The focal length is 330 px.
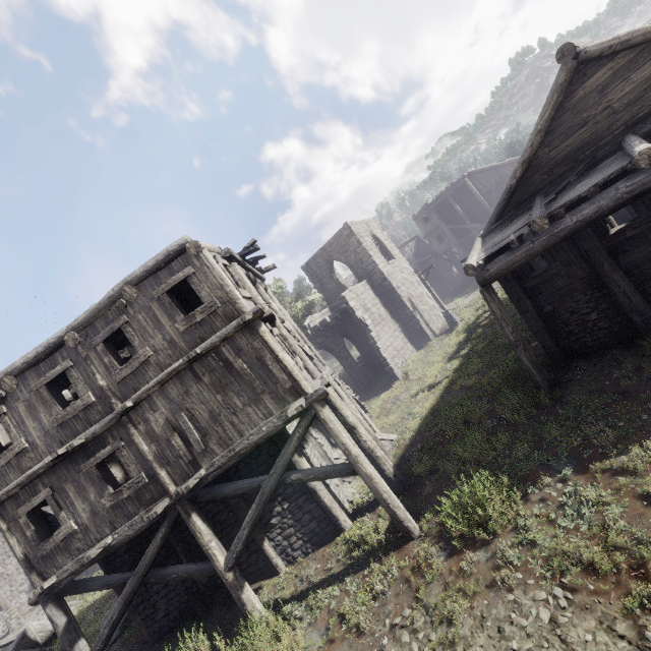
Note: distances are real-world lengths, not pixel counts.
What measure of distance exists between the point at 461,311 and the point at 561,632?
25.5 metres

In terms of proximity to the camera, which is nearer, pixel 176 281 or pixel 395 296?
pixel 176 281

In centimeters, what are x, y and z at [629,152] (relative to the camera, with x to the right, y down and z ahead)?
(714, -408, 766)

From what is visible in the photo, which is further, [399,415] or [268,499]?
[399,415]

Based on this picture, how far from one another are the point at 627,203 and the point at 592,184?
0.89 metres

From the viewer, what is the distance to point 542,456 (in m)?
8.10

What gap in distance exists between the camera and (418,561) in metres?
7.73

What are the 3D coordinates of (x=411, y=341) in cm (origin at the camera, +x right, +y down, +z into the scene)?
(675, 124, 2555)

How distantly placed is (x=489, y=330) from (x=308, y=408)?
14933 millimetres

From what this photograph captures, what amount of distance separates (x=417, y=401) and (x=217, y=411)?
11604 mm

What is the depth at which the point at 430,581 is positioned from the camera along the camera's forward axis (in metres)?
6.99

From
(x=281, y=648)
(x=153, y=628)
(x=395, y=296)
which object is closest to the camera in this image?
(x=281, y=648)

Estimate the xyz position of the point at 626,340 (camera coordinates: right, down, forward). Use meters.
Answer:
(9.52, 0.47, 10.30)

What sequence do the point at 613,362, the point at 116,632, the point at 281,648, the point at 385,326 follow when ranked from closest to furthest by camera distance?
the point at 281,648 < the point at 613,362 < the point at 116,632 < the point at 385,326

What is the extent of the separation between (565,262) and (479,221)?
2957 centimetres

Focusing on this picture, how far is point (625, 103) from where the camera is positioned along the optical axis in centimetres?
843

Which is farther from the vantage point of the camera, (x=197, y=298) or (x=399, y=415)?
(x=399, y=415)

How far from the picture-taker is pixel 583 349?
1115 centimetres

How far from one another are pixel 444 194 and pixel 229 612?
38.2 metres

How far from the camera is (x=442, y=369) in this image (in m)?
19.1

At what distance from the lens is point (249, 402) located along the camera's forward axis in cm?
904

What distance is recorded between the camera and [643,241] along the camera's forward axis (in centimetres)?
920

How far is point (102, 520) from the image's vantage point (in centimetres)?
906
